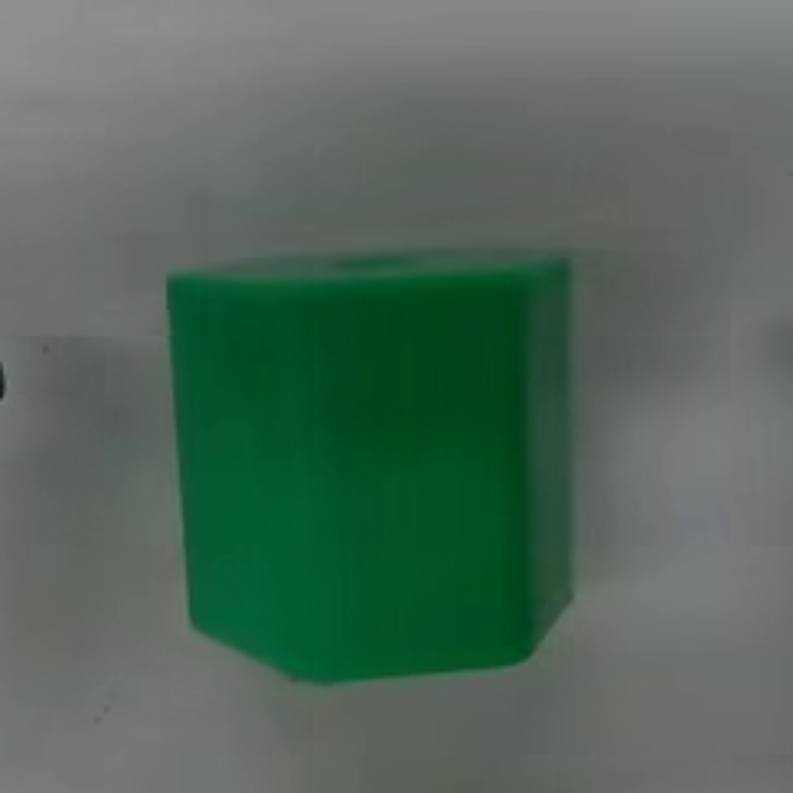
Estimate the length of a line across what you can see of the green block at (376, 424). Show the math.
Physical span ≈ 2.9 cm
Opposite edges: (368, 260), (389, 677)
Apparent span = sqrt((389 - 368)^2 + (677 - 260)^2) = 418 px
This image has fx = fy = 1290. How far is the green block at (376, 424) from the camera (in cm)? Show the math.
Depth = focal length * physical span / apparent span = 1290 * 2.9 / 418 = 8.9 cm
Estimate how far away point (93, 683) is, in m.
0.111
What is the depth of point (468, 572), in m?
0.090
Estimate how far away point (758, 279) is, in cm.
11.5
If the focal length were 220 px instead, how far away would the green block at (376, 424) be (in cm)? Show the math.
Depth = focal length * physical span / apparent span = 220 * 2.9 / 418 = 1.5 cm
